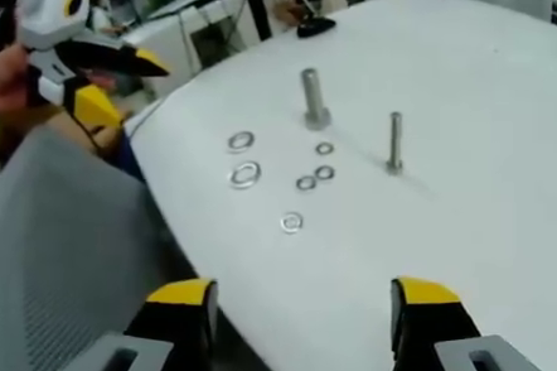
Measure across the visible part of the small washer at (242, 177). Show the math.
True span ≈ 3.5 cm
Opposite edges: (234, 186), (257, 163)
Span in pixels = √((257 − 234)² + (186 − 163)²) = 33 px
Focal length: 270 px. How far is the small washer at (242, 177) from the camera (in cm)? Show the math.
Depth = focal length × true span ÷ span in pixels = 270 × 3.5 ÷ 33 = 28.6 cm
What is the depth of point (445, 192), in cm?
20.3
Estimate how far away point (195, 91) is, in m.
0.480
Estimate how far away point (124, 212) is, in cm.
26.4
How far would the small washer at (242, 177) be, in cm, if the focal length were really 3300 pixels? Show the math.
Depth = focal length × true span ÷ span in pixels = 3300 × 3.5 ÷ 33 = 350.0 cm
